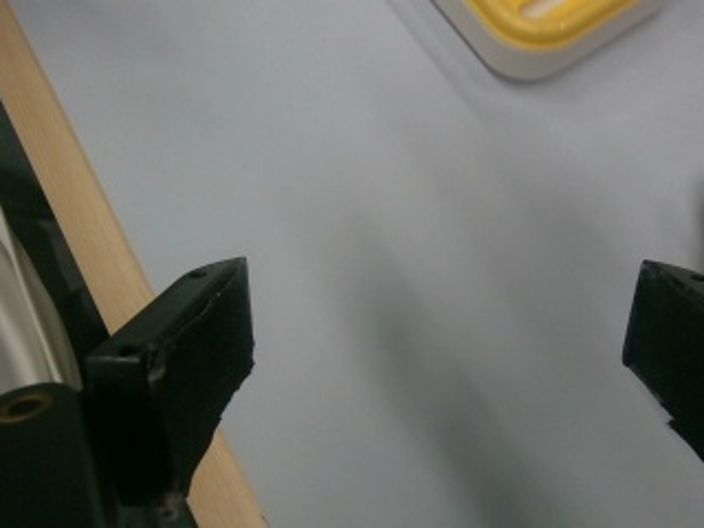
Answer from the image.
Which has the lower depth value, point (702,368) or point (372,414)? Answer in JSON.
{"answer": "point (702,368)"}
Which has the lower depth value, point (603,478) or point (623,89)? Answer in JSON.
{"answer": "point (603,478)"}
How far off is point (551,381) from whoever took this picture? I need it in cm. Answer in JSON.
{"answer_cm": 17.6}
